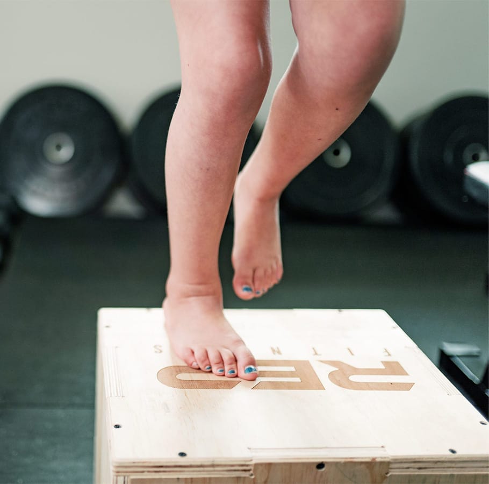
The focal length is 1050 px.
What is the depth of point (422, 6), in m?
3.686
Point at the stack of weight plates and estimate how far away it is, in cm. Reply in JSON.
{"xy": [349, 172], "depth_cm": 358.5}
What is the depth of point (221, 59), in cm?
150.2
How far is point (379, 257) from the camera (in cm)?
325.9
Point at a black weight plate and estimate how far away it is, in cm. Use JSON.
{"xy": [156, 148], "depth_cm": 350.0}
